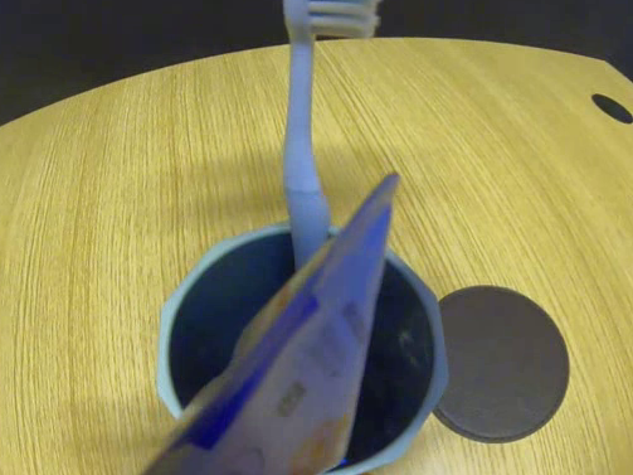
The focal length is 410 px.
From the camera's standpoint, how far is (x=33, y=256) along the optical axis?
23.0 cm

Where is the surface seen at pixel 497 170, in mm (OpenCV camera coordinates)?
(131, -60, 272)

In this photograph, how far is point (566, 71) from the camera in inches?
14.67

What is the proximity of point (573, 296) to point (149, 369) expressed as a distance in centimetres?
25.5

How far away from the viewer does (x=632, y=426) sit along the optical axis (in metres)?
0.16

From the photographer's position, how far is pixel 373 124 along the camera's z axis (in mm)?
295

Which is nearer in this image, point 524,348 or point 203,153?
point 524,348

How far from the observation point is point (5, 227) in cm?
24.6

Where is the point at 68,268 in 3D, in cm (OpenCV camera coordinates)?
(-15.9, 1.6, 22.4)

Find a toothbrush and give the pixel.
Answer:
(303,143)

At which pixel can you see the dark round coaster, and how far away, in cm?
(501,363), 18.9 cm

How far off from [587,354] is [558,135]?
0.22 metres

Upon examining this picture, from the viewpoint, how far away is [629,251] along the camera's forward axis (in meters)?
0.24

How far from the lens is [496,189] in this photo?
261mm

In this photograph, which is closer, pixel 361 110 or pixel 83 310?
pixel 83 310

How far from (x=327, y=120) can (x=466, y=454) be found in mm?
267

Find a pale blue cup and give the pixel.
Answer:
(203,287)

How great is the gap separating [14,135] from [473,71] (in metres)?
0.45

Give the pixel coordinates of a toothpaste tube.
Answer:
(266, 407)

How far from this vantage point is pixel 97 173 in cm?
26.8

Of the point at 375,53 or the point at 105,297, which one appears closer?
the point at 105,297

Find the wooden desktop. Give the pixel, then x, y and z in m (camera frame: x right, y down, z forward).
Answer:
[1, 357], at (-0.201, 0.074, 0.188)
